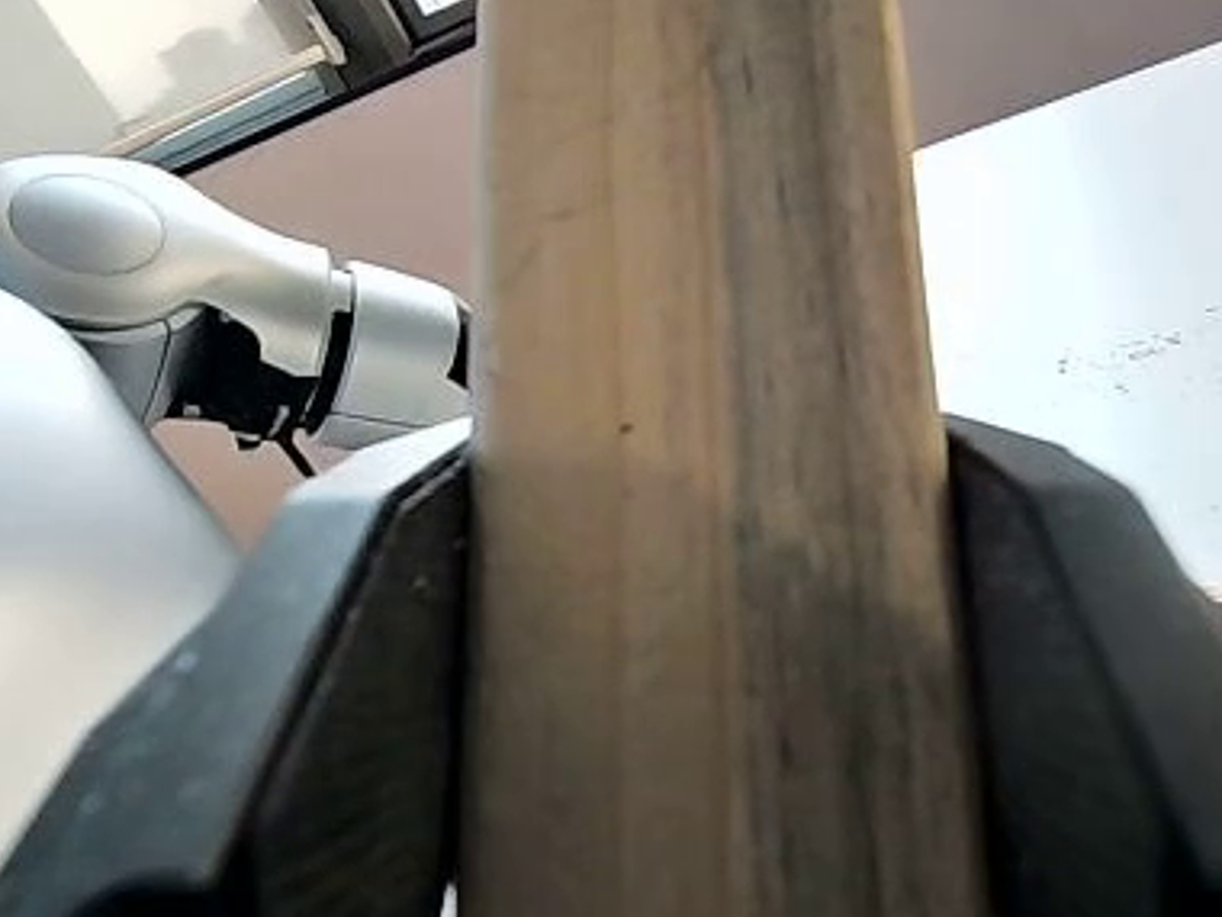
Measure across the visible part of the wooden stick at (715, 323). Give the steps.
Real span ≈ 4.2 cm
Endpoints: (483, 323), (924, 323)
Span in the image = 924 − 483 = 441 px
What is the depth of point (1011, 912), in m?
0.072
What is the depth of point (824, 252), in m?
0.089
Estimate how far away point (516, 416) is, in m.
0.089
